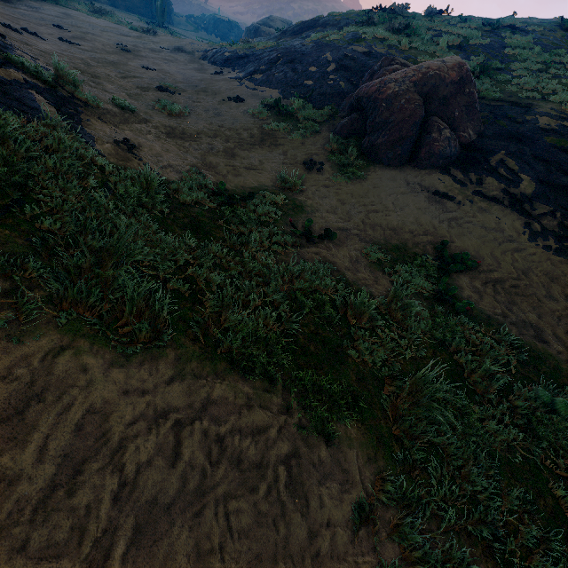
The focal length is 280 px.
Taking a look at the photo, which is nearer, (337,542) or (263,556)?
(263,556)

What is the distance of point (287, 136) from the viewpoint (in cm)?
912

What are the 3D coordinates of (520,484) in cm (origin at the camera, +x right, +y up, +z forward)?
(216, -183, 260)

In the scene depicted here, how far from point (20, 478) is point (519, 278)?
24.0 ft

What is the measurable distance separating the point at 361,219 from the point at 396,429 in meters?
4.49

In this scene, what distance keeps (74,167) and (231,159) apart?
14.0 ft

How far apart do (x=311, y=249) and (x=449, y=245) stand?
329 cm

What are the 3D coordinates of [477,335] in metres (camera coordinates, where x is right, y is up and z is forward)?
(2.78, -0.73, 4.08)

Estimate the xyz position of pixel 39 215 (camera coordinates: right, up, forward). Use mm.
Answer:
(-2030, 571, 2357)

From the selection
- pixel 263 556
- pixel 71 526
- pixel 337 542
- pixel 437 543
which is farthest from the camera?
pixel 437 543

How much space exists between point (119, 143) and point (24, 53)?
4267 millimetres

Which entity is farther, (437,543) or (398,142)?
(398,142)

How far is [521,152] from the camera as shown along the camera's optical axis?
809cm

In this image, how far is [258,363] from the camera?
7.83ft

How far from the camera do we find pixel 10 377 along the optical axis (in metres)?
1.51

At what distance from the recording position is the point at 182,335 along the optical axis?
2.32 meters

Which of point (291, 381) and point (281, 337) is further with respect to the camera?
point (281, 337)

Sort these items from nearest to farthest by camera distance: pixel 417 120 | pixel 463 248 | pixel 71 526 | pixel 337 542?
1. pixel 71 526
2. pixel 337 542
3. pixel 463 248
4. pixel 417 120

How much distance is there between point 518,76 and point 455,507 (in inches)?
626

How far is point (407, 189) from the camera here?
7461mm

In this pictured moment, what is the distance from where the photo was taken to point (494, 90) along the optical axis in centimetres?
1054

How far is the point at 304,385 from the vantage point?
253 cm

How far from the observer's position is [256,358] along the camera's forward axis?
7.99 ft
